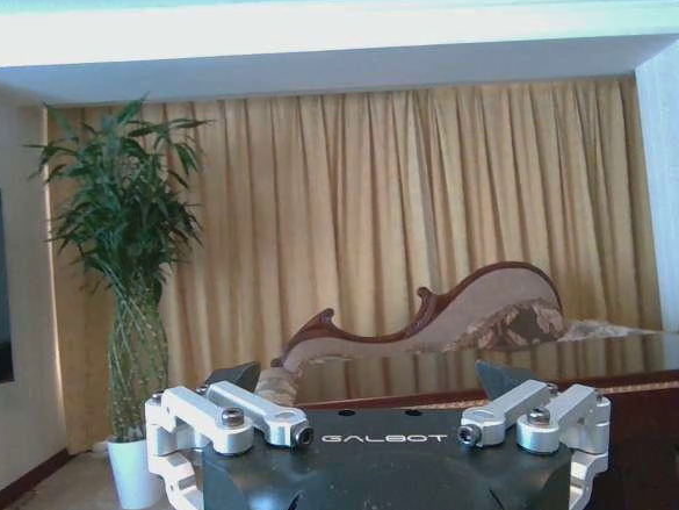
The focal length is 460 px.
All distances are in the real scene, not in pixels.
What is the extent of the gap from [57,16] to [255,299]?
75.17 inches

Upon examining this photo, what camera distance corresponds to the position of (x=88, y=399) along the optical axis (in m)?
3.07

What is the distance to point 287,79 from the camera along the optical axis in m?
2.79

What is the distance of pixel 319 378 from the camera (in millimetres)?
1246

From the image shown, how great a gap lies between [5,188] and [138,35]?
1.22 m

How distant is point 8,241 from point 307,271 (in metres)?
1.79

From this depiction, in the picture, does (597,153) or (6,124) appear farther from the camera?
(597,153)

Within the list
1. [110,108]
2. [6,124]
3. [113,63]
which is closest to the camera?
[113,63]

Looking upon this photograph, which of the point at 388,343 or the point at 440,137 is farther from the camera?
the point at 440,137

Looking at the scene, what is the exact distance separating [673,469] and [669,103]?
218.0cm

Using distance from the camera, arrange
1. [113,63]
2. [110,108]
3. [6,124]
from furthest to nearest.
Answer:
[110,108] > [6,124] > [113,63]

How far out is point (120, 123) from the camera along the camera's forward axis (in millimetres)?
2354

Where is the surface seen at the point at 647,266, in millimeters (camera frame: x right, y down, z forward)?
(2244, 85, 3277)

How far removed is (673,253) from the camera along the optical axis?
2700mm

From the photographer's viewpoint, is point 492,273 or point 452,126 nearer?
point 492,273

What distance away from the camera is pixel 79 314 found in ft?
10.11

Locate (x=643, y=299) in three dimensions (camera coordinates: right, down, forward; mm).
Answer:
(2215, 321, 3267)

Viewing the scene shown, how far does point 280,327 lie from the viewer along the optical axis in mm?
3135

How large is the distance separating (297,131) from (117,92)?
44.82 inches

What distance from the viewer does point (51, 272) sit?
10.083 feet

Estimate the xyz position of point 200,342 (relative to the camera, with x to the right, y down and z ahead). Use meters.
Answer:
(-0.929, 0.582, 3.054)

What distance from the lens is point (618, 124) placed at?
3318mm

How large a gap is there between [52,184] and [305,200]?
1.70m
